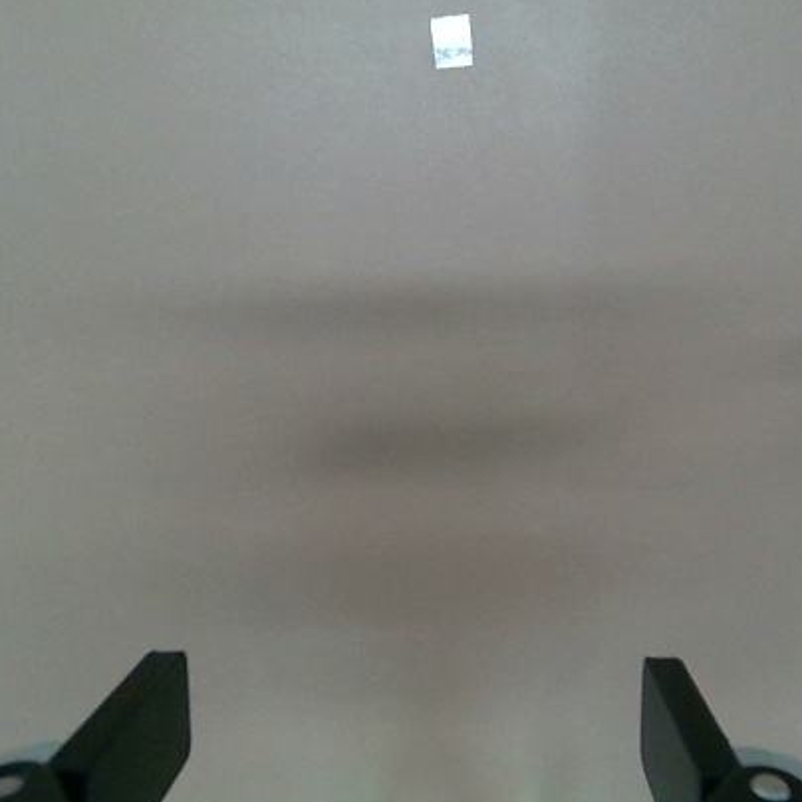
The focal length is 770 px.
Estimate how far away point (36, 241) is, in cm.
51.4
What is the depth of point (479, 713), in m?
0.648
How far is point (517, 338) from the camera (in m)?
0.543
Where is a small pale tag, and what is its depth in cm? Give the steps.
Pixel: (451, 40)
Edge pixels: (450, 17), (454, 68)
Span in pixels = sqrt((454 - 450)**2 + (68 - 17)**2) = 51 px
Real span ~ 3.0 cm
Depth = focal length * real span / span in pixels = 770 * 3.0 / 51 = 45.3 cm
